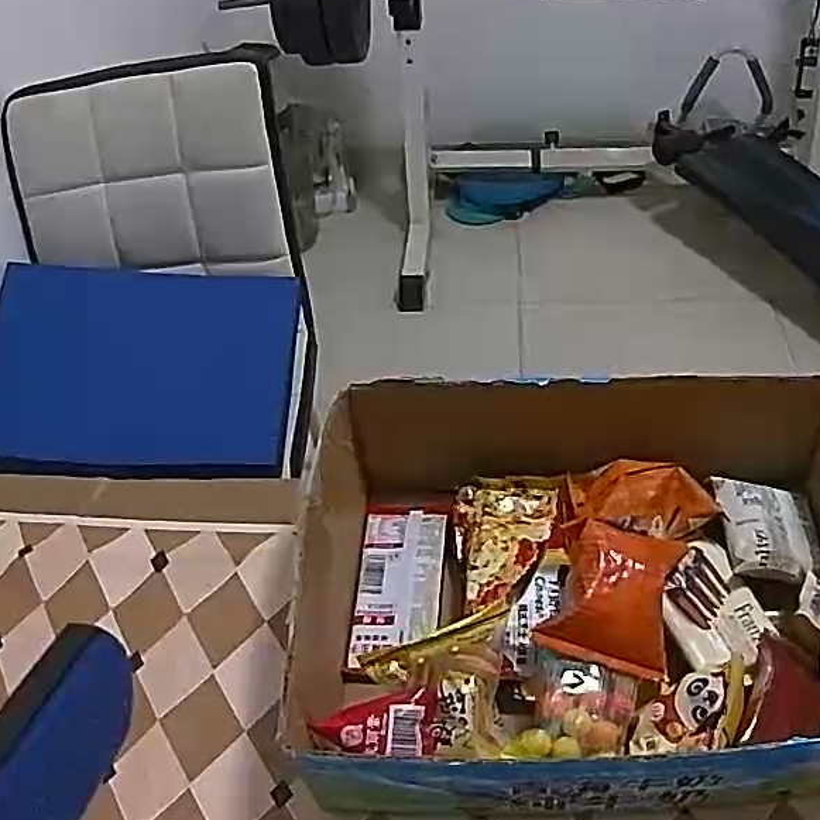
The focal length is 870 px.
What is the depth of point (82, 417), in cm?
101.4
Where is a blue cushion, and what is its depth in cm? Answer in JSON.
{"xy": [106, 370], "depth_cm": 104.8}
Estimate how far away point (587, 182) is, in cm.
233.4
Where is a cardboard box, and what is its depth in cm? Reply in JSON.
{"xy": [397, 441], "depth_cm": 59.5}
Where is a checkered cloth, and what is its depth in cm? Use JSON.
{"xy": [201, 798], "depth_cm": 47.1}
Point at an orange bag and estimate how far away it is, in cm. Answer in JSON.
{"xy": [616, 580], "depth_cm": 48.9}
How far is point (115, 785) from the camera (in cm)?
47.4
